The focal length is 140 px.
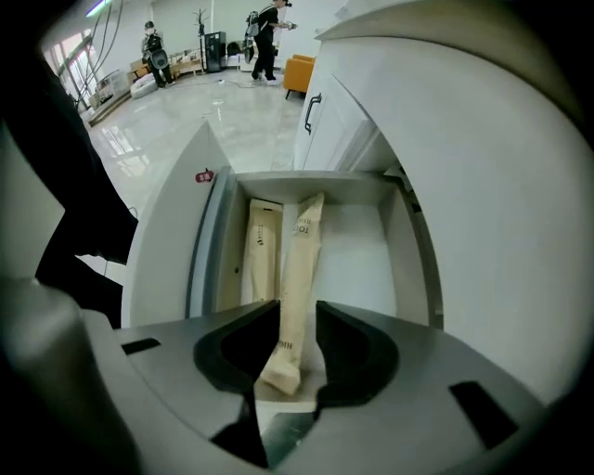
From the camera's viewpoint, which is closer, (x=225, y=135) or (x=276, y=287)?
(x=276, y=287)

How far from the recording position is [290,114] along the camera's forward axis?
1214mm

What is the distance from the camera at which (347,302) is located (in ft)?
0.499

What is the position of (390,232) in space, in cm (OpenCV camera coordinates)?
(13.0, -0.4, 17.7)

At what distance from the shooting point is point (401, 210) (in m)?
0.158

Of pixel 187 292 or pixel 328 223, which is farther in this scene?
pixel 328 223

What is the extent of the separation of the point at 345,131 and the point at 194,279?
260 millimetres

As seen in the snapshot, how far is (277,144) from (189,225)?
1148mm

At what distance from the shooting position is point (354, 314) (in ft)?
0.230

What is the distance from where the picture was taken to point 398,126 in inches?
3.30

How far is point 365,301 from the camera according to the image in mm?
153

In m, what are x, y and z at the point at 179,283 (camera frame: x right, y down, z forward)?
(-0.101, 0.041, 0.096)

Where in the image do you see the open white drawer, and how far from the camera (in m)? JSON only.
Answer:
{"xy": [372, 251], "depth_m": 0.172}

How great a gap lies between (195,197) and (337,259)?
170 millimetres

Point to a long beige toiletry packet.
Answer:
(300,259)

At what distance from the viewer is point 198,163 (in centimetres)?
11.2

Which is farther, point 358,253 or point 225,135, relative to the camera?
point 225,135

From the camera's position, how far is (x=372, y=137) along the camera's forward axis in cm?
13.1

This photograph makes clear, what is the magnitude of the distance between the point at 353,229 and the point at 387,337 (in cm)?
15.0
